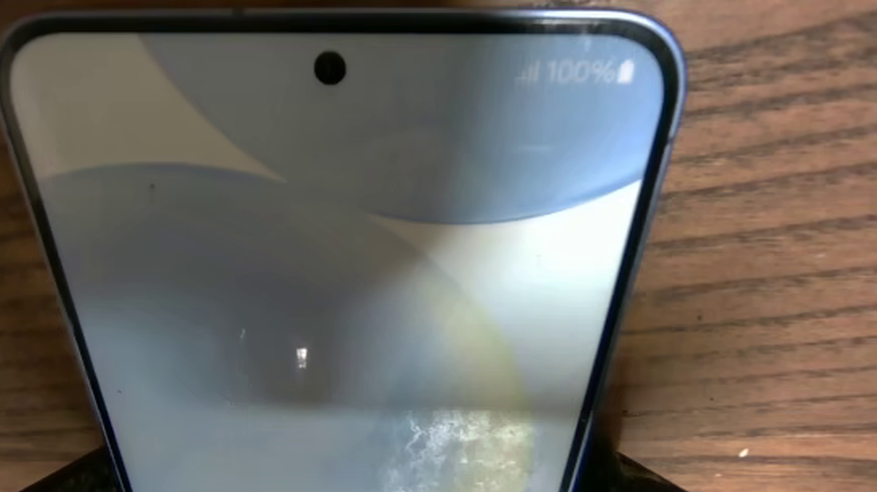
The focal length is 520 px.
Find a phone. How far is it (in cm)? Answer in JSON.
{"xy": [340, 189], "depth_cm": 6.4}
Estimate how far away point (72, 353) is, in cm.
8.4
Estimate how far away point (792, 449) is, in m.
0.09
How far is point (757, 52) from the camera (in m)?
0.06
